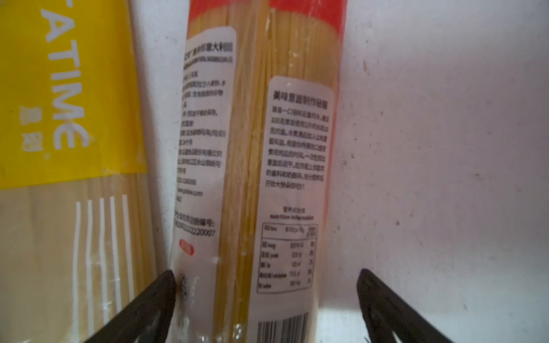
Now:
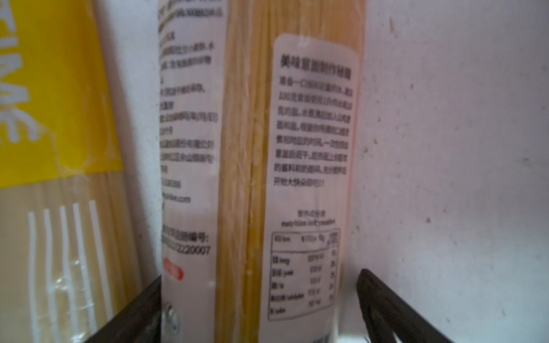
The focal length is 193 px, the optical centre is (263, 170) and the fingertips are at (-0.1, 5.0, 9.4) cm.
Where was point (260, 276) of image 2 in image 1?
[252, 257]
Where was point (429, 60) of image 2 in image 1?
[395, 93]
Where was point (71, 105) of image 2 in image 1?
[114, 121]
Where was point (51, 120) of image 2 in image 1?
[99, 132]
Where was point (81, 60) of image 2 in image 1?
[124, 87]
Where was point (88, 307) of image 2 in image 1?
[115, 281]
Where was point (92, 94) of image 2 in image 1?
[130, 113]
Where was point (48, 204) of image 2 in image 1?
[91, 196]
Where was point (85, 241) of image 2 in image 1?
[117, 227]
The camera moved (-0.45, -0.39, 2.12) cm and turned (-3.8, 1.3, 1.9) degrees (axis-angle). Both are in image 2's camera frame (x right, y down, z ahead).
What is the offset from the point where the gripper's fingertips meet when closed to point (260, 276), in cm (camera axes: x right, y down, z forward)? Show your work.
Same point in image 1: (252, 257)
Lens distortion: small
With the camera's turn undone = (252, 257) rotated by (3.8, -1.3, -1.9) degrees = (251, 243)
Shift in y = 243 − 276 = -33 px
Pixels from centre = 243 − 170 = 73 px
Depth = (focal length × move down − pixels from centre × move ahead) ÷ shift = (193 × (-0.39) − 73 × 2.12) ÷ (-33) = (-75.27 − 154.76) ÷ (-33) = -230.03 ÷ (-33) = 7.0 cm
Right of the camera ≈ -0.1 cm
Down from the camera ≈ 3.6 cm
Offset = (right, down, depth) − fingertips = (-0.1, 3.6, 7.0) − (-0.1, 5.0, 9.4) = (0.0, -1.4, -2.4) cm
Would closing now pinch that exact spot? no
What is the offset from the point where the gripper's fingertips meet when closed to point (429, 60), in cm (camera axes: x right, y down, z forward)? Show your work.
Same point in image 1: (395, 93)
Lens distortion: small
With the camera's turn undone = (395, 93) rotated by (3.8, -1.3, -1.9) degrees = (390, 75)
Shift in x = 390 − 429 = -39 px
Pixels from centre = 390 − 263 = 127 px
Depth = (focal length × move right − pixels from centre × move ahead) ÷ shift = (193 × (-0.45) − 127 × 2.12) ÷ (-39) = (-86.85 − 269.24) ÷ (-39) = -356.09 ÷ (-39) = 9.1 cm
Right of the camera ≈ 7.9 cm
Down from the camera ≈ -4.9 cm
Offset = (right, down, depth) − fingertips = (7.9, -4.9, 9.1) − (-0.1, 5.0, 9.4) = (8.0, -9.9, -0.3) cm
Would closing now pinch that exact spot? no
